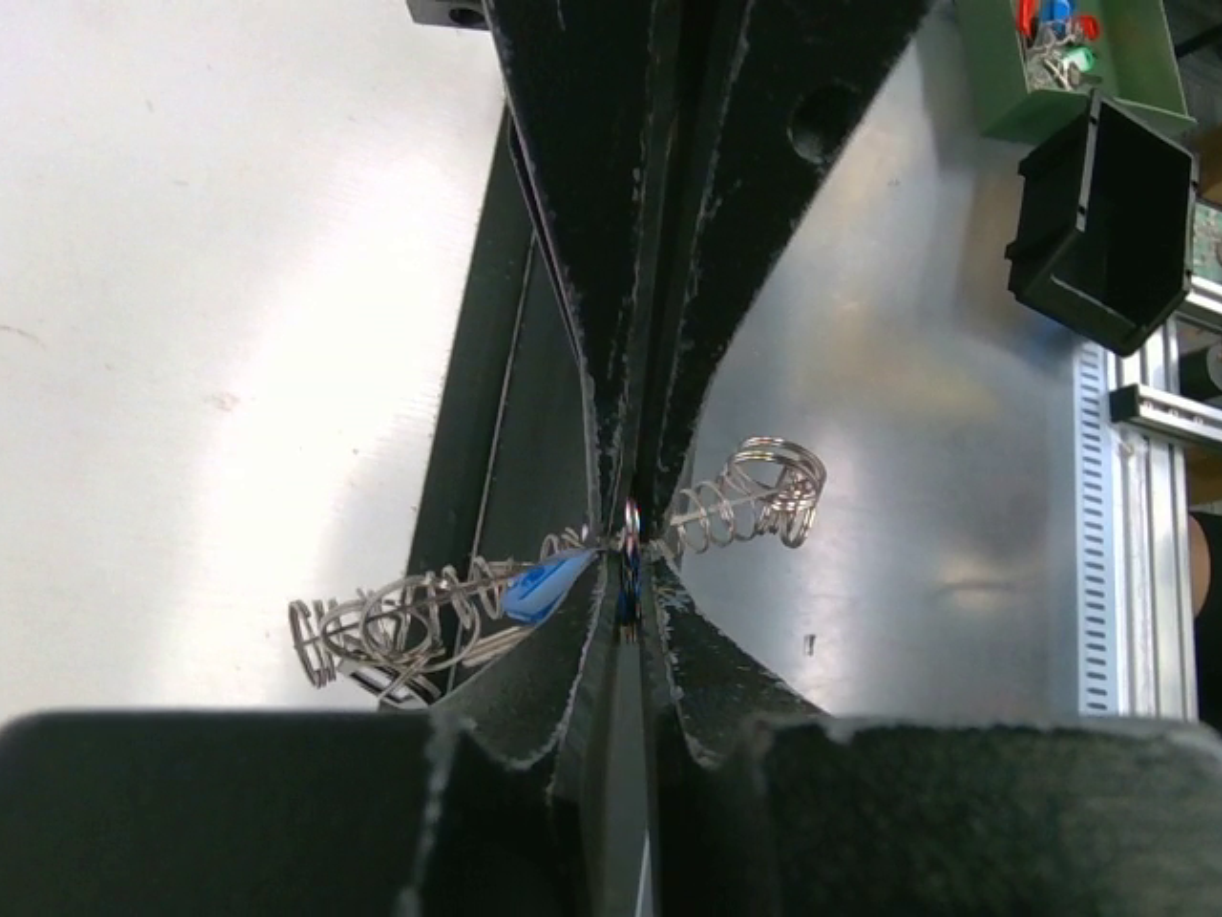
Which vertical edge of the picture, left or right, is furthest from the green bin at (1024, 115)?
left
Would taping a card over the right half of the image leave the black bin at (1087, 276) mostly uncovered?
no
Would a gripper starting at the right edge of the image have more or less risk of hitting the black bin at (1087, 276) than one at the left edge?
more
